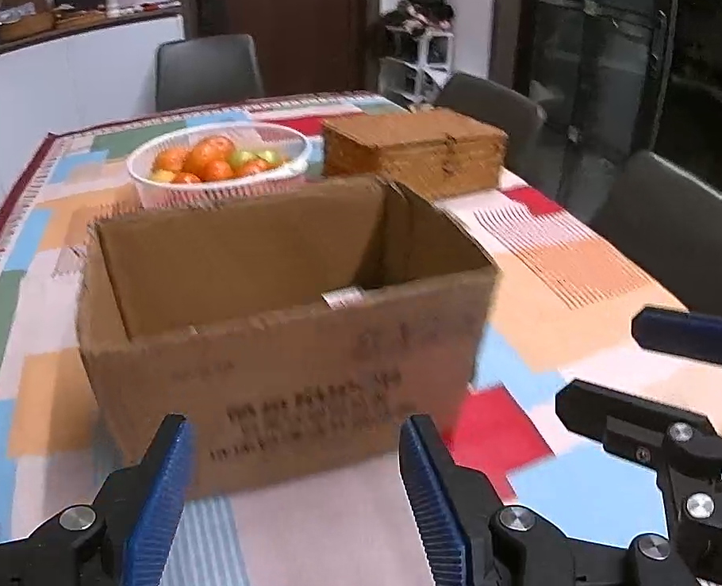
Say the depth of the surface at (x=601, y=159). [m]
about 1.631 m

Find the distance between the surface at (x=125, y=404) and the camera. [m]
about 0.221 m

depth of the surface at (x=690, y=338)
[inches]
about 6.1 in

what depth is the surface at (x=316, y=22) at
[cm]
about 224.7 cm

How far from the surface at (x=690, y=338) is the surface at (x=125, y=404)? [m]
about 0.257 m

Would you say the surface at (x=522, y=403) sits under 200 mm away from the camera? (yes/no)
no

